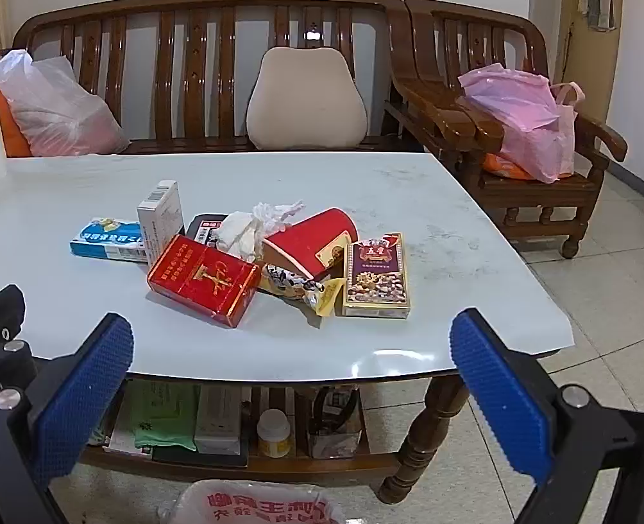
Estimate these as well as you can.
what depth is the point at <132, 438> at
Roughly is fine. Reply in plain English.
=> Maybe 54 cm.
please estimate depth for the point at <470, 74>
Roughly is fine. Reply in plain English.
=> Estimated at 118 cm.
depth from camera for the point at <523, 196>
Roughly is fine. Reply in plain English.
=> It's about 114 cm away.
How far is the point at <288, 9> beyond the point at <218, 302> as seen from the camera? Roughly is fine. Reply in plain English.
=> The point at <288, 9> is farther by 98 cm.
What's the spatial distance between the point at <288, 9> and the point at <292, 271>? Roughly is fine. Reply in plain English.
=> My estimate is 137 cm.
Tell me how far it is between the point at <320, 497> and the point at <470, 74>. Roughly is fine. Reply in plain English.
=> About 129 cm apart.
